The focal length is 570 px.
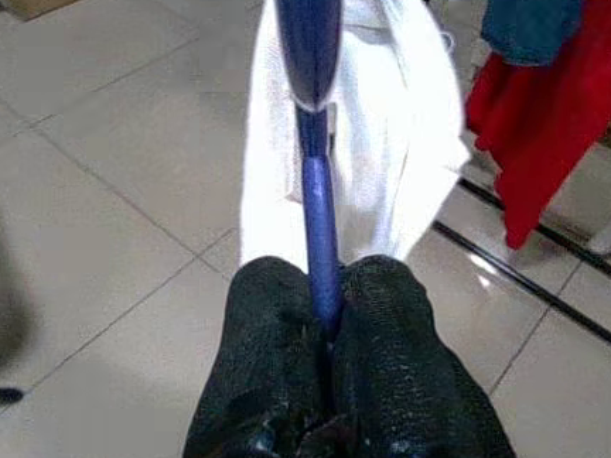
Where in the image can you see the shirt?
(382, 150)

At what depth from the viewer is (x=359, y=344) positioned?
7.1cm

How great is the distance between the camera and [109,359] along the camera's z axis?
923 mm

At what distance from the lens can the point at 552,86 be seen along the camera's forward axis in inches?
32.46

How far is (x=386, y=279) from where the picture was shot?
0.271ft

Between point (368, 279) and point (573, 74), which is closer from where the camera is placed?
point (368, 279)

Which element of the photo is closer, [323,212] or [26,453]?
[323,212]

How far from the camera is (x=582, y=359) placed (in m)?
0.932

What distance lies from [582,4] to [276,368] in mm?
781

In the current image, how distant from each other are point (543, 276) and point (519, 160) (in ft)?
0.808

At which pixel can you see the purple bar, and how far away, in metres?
[309, 81], 0.092 metres

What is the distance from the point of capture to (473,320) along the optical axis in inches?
38.23

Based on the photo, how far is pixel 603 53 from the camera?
0.678 meters

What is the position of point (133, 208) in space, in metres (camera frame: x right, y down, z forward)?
(-0.343, -0.041, 1.128)

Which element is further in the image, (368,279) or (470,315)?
(470,315)

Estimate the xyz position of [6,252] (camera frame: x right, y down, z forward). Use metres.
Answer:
(-0.572, 0.045, 1.066)

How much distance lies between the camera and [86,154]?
4.017ft

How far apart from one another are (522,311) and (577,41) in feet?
1.519

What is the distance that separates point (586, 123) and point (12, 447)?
942mm
